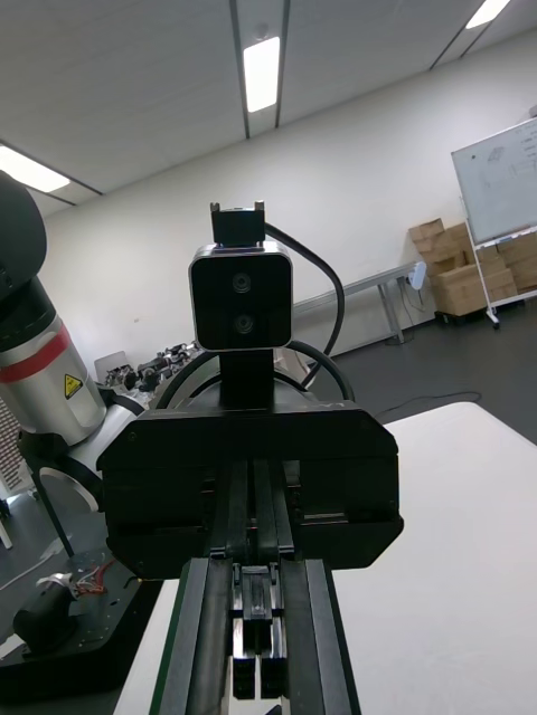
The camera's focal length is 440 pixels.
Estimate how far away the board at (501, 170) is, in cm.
359.7
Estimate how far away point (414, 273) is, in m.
4.289
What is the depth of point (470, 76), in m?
4.042
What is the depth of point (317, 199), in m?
4.341
